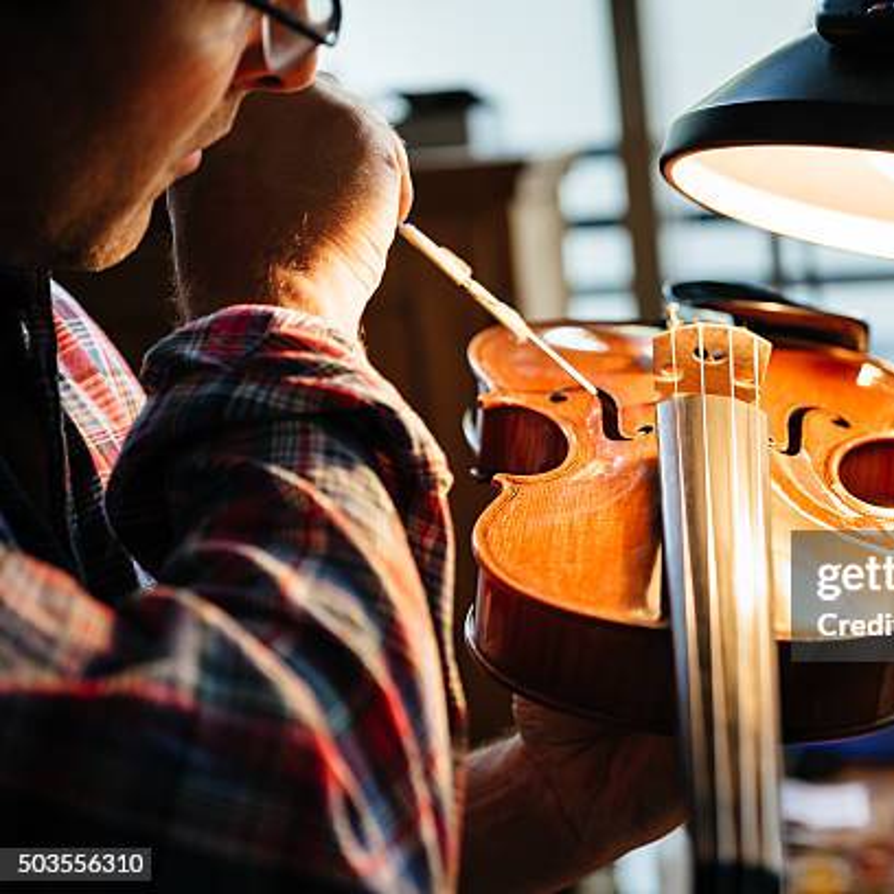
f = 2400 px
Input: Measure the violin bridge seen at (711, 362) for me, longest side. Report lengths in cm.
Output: Around 4.7 cm long.
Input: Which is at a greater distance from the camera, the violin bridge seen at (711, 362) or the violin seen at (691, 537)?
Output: Farther: the violin bridge
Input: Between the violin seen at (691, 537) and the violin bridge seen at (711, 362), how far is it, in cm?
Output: Estimated: 17.7 cm.
